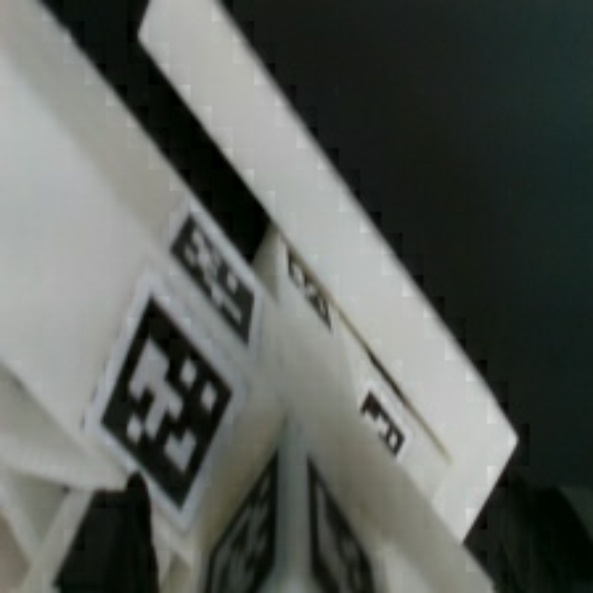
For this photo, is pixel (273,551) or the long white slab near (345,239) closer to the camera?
pixel (273,551)
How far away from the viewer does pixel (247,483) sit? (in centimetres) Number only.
9.3
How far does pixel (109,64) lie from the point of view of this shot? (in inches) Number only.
6.5
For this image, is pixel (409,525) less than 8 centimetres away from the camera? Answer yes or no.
no
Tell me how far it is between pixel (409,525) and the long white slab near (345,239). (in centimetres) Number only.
7.1
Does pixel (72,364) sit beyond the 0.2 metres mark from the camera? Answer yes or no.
no
